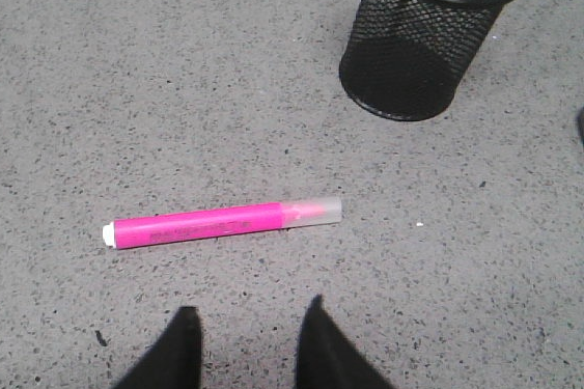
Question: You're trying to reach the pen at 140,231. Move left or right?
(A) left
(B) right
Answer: (A) left

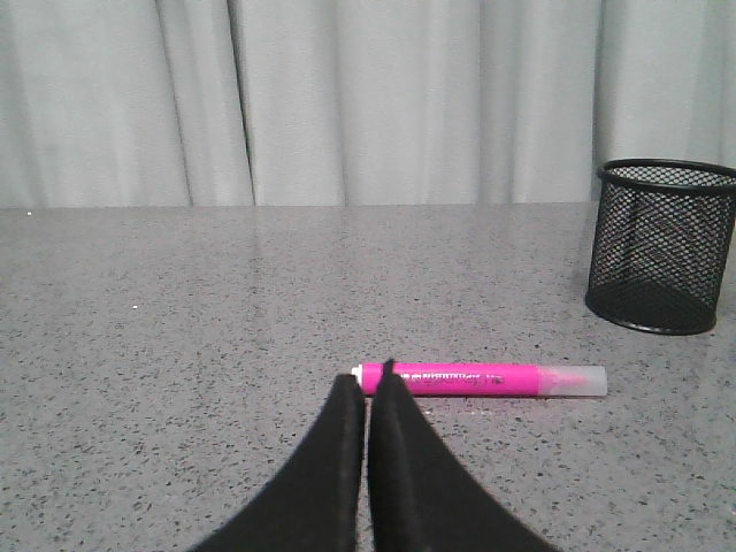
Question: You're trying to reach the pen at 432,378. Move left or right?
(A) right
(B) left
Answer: (A) right

